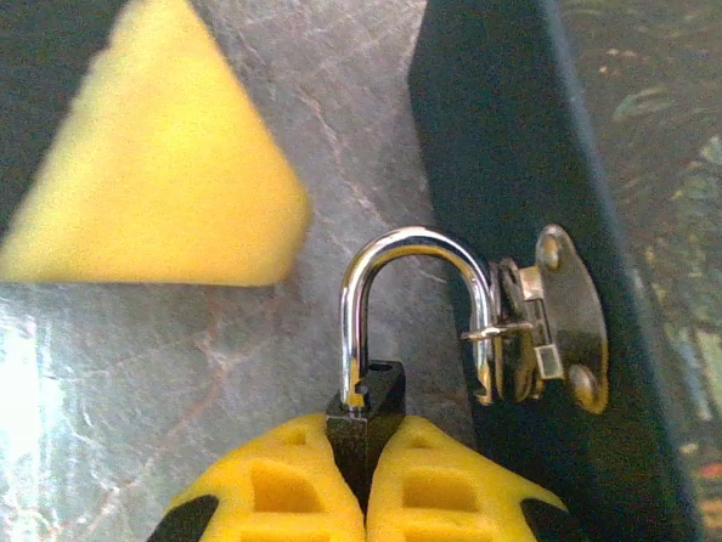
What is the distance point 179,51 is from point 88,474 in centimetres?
10.0

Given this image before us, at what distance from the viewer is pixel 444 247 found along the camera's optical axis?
3.17 inches

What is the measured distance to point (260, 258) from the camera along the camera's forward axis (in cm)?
7.0

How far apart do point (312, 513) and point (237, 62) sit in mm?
118

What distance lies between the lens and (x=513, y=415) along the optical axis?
0.09 m

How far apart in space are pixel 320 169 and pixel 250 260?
2.52 inches

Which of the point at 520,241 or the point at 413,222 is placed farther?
the point at 413,222

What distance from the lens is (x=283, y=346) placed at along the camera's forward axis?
11.7 centimetres

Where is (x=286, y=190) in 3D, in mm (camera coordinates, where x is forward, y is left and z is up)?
(70, 11, 12)

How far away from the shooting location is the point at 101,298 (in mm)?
116

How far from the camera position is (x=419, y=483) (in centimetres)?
7.2

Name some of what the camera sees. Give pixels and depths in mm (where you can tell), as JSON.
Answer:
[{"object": "hasp", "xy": [565, 325]}, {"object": "padlock", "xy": [367, 406], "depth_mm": 82}, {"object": "thin silvery shackle", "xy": [412, 236], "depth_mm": 81}]

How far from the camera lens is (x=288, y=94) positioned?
0.430ft

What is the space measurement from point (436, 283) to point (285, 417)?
0.164 feet

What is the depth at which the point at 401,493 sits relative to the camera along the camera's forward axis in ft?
0.22

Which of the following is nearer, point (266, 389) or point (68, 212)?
point (68, 212)

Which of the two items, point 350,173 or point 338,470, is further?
point 350,173

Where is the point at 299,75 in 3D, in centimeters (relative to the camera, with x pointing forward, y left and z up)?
(13.2, 1.7, 5.5)
